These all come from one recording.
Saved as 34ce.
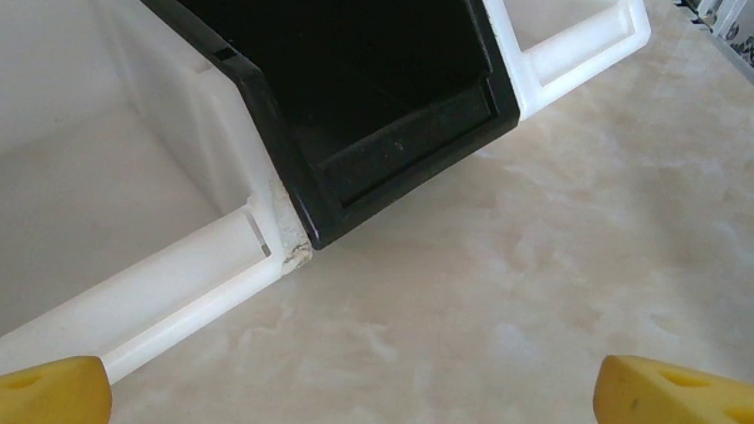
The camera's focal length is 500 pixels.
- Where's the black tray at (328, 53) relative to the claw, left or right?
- Left.
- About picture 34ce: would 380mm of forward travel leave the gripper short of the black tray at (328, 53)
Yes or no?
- No.
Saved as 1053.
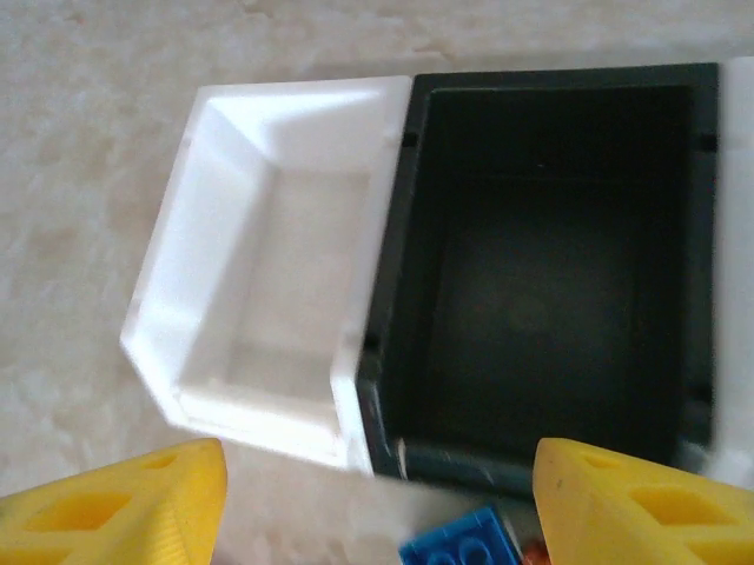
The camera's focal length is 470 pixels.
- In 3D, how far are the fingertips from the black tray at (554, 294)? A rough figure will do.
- ~175mm.
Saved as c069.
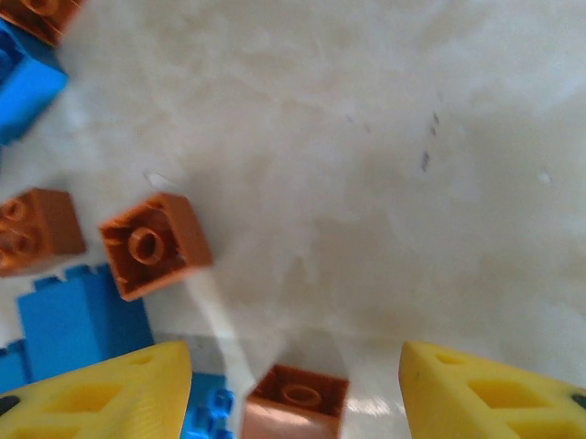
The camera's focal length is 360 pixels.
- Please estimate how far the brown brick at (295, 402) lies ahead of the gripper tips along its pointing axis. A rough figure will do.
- ~15mm.
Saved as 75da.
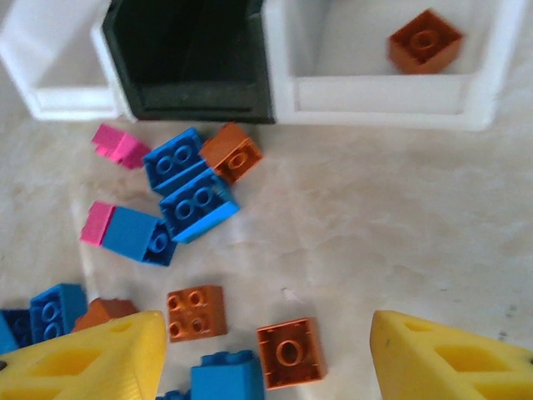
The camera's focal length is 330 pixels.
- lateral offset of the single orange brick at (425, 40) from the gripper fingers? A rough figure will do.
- Right: 99mm.
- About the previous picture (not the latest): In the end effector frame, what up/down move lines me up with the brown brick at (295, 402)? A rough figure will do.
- Down: 36mm.
